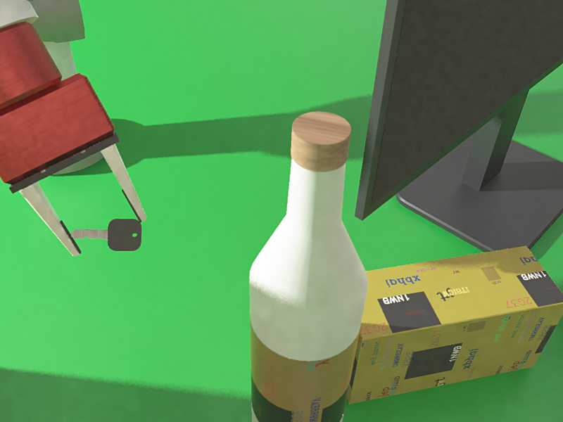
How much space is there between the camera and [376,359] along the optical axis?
46.6 centimetres

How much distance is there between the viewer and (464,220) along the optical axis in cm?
67.5

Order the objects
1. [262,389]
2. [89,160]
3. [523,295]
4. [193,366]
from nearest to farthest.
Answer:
1. [262,389]
2. [523,295]
3. [193,366]
4. [89,160]

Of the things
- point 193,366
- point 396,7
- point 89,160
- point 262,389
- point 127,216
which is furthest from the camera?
point 89,160

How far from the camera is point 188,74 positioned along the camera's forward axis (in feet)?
3.077

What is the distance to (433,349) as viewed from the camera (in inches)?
18.71

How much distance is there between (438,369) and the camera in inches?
19.71

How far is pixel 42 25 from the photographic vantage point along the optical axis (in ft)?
2.047

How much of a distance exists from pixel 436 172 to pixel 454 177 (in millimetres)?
24

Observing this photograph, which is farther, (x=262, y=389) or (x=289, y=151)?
(x=289, y=151)

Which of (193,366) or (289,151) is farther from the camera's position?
(289,151)

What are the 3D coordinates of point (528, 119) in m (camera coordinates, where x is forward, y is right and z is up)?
(0.862, 0.371, 0.138)

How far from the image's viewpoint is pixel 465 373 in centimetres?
51.6

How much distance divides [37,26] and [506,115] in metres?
0.528

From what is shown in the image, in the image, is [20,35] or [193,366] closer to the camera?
[20,35]

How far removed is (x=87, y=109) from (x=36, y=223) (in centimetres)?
27.6

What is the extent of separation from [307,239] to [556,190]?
0.519m

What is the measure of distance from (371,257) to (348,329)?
291mm

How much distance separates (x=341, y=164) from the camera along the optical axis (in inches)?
11.57

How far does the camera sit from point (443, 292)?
0.479 m

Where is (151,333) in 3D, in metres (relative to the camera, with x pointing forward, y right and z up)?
(0.556, -0.126, -0.119)

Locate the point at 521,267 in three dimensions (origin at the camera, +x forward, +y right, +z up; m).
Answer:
(0.502, 0.211, -0.050)

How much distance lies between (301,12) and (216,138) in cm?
46.1
